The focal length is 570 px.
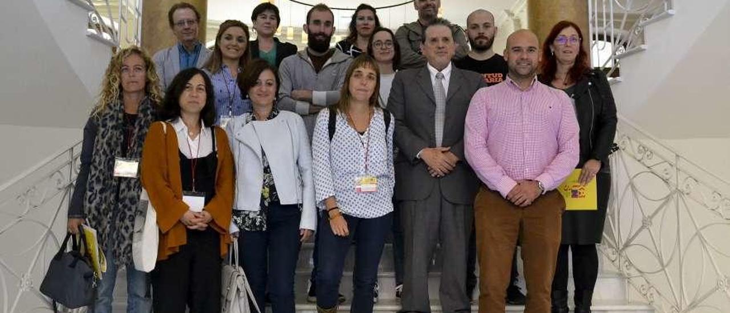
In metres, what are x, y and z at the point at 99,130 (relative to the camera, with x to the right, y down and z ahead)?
(-1.30, -0.13, 2.79)

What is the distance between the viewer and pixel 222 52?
3389 mm

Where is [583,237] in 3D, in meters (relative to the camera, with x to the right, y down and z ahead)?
(1.18, 0.44, 3.07)

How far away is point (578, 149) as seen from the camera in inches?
113

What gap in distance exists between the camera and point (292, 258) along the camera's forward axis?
2.79 m

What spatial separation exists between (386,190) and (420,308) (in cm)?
62

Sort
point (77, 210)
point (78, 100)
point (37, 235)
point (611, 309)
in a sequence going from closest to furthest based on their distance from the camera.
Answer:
point (77, 210), point (611, 309), point (78, 100), point (37, 235)

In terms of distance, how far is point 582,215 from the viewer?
122 inches

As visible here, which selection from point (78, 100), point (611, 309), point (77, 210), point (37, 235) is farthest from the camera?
point (37, 235)

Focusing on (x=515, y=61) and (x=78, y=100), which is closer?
(x=515, y=61)

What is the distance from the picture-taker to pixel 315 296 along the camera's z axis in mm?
3350

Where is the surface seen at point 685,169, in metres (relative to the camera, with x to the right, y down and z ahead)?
(1.91, 0.08, 3.38)

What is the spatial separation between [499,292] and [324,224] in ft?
3.01

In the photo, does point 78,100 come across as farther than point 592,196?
Yes

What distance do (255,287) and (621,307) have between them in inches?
85.2

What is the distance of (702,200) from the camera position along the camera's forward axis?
10.8 feet

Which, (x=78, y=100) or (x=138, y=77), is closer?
(x=138, y=77)

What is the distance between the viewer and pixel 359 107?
2.97 metres

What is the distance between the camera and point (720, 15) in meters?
3.90

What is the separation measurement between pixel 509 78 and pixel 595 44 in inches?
132

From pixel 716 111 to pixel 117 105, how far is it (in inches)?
171

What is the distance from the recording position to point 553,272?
2.85 metres

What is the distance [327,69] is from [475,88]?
97cm
